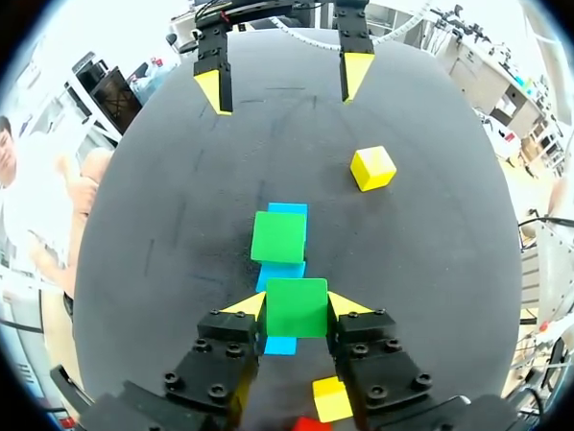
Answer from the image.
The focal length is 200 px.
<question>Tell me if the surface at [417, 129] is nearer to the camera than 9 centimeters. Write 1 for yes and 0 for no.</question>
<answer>0</answer>
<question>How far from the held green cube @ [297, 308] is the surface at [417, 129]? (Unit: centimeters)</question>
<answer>about 27.1 centimeters</answer>
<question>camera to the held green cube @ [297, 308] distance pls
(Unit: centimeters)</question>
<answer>about 8.9 centimeters</answer>
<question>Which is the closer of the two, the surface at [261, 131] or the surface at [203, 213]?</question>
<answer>the surface at [203, 213]</answer>
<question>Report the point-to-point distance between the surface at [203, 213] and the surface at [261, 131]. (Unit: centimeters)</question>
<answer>about 11.6 centimeters</answer>
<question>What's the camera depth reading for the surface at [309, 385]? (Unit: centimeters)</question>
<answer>about 12.6 centimeters</answer>
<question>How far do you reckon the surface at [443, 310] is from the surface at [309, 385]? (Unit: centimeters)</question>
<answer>about 14.4 centimeters</answer>
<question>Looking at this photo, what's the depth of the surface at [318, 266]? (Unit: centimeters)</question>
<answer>about 16.5 centimeters</answer>
